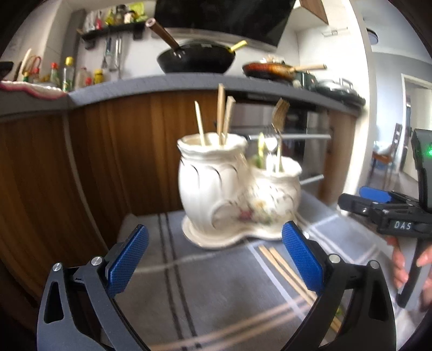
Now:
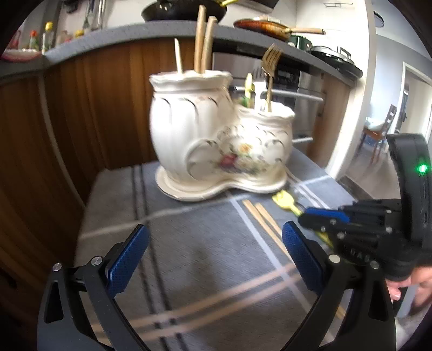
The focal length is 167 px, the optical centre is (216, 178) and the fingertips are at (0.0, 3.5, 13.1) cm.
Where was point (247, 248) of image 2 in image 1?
[262, 286]
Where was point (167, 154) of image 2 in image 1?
[195, 212]
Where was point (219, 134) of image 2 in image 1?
[238, 195]
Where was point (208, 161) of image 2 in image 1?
[229, 217]
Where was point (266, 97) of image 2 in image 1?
[276, 153]
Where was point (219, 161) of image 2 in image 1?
[238, 216]
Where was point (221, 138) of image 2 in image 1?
[240, 198]
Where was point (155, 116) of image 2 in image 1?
[184, 179]
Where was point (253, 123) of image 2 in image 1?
[266, 183]
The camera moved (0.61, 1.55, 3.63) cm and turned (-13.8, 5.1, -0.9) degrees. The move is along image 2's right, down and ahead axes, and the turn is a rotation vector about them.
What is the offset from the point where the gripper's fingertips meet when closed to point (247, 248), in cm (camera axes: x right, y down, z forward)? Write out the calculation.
Same point in image 1: (262, 286)
Lens distortion: too large to triangulate
Depth ≈ 16.4 cm
Right of the camera ≈ 3.3 cm
Down from the camera ≈ 7.5 cm
Offset = (right, down, depth) - fingertips = (3.3, 7.5, 16.4) - (0.0, 3.5, 13.1) = (3.3, 4.0, 3.3) cm
Is that point where the fingertips would close? no
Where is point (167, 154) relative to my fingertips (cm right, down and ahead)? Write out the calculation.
Same point in image 1: (195, 212)
Lens distortion: too large to triangulate
Depth ≈ 16.4 cm
Right of the camera = (x - centre x) × depth / focal length = (167 - 216) × 16.4 / 167 = -4.8 cm
Down from the camera = (y - centre y) × depth / focal length = (154 - 178) × 16.4 / 167 = -2.4 cm
Offset = (right, down, depth) - fingertips = (-4.8, -2.4, 16.4) - (0.0, 3.5, 13.1) = (-4.8, -5.9, 3.3) cm
Is that point where the fingertips would close? no
